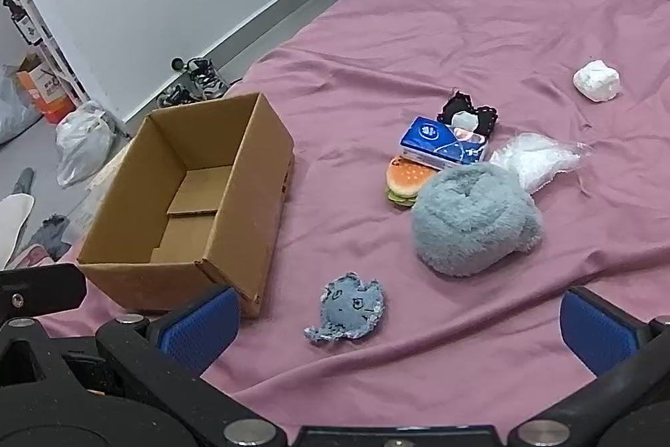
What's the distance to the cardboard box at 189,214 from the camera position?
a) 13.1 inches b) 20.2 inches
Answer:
b
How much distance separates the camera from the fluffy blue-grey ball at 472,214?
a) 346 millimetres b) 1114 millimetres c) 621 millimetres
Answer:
a
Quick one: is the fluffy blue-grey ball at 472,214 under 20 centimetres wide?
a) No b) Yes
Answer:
b
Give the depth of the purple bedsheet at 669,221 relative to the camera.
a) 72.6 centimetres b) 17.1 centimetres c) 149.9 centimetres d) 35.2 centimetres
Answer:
d
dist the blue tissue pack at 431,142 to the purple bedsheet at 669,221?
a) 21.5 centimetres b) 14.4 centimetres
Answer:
a
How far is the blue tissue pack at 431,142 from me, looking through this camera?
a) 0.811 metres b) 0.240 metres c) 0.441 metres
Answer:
c
